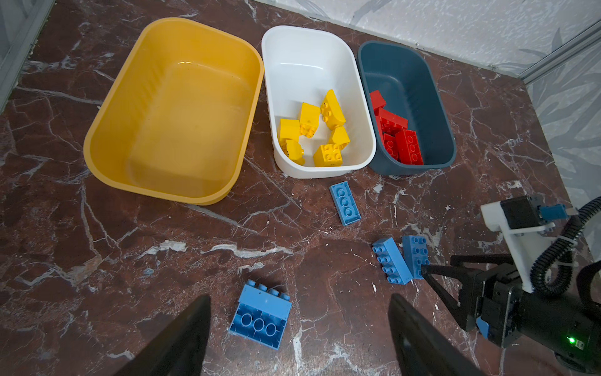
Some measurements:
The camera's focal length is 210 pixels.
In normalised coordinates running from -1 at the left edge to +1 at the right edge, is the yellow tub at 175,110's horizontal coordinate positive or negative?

negative

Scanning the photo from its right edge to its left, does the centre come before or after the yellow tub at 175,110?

before

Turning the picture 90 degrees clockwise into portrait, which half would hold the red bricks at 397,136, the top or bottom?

bottom

